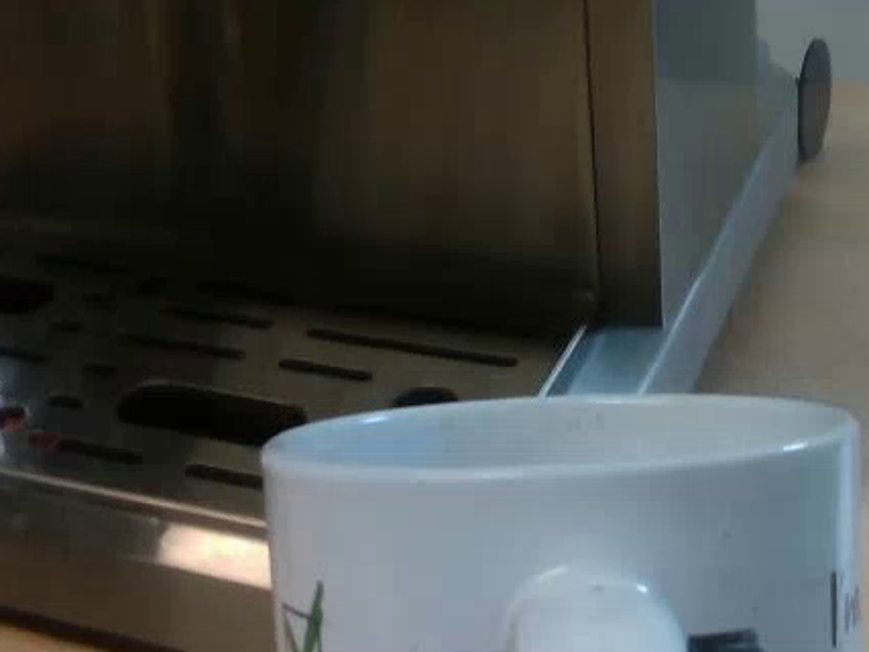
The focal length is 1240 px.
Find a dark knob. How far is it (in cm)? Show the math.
Location: (815, 70)
Endpoints: (814, 39), (814, 159)
Span in pixels = 159 - 39 = 120 px
True span ≈ 5.1 cm
Distance from the camera = focal length × true span / span in pixels = 1240 × 5.1 / 120 = 52.7 cm
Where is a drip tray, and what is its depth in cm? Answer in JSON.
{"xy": [226, 416], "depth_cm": 35.2}
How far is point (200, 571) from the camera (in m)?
0.305
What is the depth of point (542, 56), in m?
0.330
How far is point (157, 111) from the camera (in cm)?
37.7
